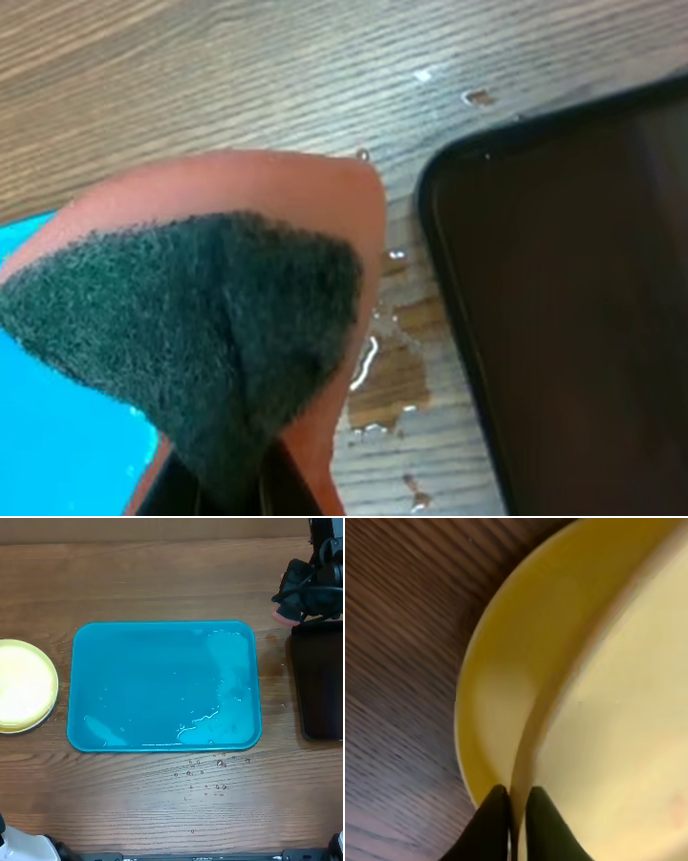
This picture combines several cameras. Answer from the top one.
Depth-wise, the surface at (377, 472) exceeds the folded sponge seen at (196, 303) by 23.9 cm.
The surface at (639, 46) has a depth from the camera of 30.1 cm.
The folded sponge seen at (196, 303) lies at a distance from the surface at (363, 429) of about 25.1 cm.
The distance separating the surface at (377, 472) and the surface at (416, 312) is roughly 8.0 cm.
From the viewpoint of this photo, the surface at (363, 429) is 31.9 cm away.
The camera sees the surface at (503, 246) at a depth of 30.7 cm.
